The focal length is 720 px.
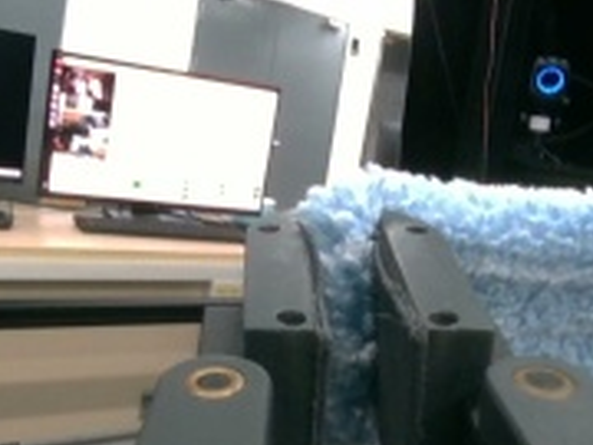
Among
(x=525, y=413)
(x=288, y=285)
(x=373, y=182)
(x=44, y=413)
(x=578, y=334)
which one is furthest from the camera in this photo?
(x=44, y=413)

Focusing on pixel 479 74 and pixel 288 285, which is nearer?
pixel 288 285

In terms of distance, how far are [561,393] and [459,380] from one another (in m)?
0.01

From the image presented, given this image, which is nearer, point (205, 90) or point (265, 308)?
point (265, 308)

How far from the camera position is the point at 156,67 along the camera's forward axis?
5.885 ft

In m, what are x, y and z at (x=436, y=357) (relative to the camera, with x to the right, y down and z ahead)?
(0.015, 0.015, 0.078)

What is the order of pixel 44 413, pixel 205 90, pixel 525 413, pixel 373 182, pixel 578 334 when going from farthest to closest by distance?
1. pixel 205 90
2. pixel 44 413
3. pixel 578 334
4. pixel 373 182
5. pixel 525 413

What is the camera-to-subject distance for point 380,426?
91mm

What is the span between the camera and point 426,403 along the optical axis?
78 mm

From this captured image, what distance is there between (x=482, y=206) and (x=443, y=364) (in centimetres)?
5.0

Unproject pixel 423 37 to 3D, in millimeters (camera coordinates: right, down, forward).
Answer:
(258, -377, 1480)

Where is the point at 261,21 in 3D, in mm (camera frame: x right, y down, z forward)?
(-252, -1435, 5126)

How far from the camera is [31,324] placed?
3.496 ft

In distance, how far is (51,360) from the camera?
1.45 metres

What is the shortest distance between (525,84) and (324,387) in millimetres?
1590

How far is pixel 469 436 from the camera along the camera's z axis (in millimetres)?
79

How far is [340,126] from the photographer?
574.0 cm

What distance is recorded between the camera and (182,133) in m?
1.86

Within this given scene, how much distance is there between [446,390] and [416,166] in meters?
1.48

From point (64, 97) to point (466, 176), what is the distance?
0.95 meters

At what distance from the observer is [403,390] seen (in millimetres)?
83

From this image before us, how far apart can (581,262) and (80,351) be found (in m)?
1.47

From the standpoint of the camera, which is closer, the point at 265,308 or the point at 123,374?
the point at 265,308
